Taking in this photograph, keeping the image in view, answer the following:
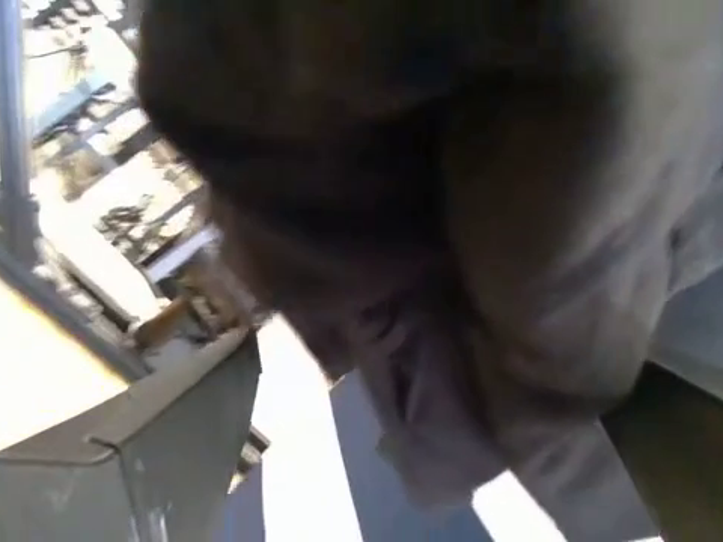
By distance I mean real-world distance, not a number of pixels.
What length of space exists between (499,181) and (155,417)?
57 mm

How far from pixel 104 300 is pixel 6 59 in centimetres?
20.9

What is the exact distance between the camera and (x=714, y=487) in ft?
0.231

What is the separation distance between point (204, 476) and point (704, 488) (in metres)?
0.081

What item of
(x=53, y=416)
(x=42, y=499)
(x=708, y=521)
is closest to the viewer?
(x=42, y=499)

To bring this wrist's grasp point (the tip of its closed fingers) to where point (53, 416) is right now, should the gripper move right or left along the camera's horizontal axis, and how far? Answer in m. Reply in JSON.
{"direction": "left", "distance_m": 0.228}

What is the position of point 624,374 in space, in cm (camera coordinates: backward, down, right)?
(-7.8, 1.7, 4.3)

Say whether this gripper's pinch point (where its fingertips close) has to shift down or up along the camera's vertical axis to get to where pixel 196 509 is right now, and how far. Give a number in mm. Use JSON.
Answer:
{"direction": "down", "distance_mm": 22}

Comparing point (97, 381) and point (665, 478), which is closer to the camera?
point (665, 478)

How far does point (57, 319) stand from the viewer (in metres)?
0.407

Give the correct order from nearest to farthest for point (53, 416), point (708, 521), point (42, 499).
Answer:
point (42, 499), point (708, 521), point (53, 416)

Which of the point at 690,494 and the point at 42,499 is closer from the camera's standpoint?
the point at 42,499

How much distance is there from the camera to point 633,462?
0.289ft

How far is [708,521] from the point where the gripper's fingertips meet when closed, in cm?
5.8

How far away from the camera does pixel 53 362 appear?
378mm

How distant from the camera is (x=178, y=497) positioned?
0.076 m

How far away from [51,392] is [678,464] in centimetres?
39.7

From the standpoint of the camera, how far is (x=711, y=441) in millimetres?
70

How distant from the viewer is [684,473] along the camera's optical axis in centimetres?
7.6

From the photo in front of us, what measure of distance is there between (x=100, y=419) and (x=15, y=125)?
0.393 metres

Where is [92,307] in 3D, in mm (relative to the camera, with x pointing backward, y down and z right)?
(-431, 33, -238)

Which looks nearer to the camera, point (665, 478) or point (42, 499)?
point (42, 499)

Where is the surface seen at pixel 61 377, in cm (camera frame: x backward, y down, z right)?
(-37.3, 8.1, -23.0)

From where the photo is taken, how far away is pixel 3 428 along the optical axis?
300 millimetres

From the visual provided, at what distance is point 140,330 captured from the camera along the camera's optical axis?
45.9cm

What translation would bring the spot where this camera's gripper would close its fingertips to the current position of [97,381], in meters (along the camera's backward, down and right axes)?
(-0.297, 0.074, -0.232)

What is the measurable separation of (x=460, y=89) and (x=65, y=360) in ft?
1.387
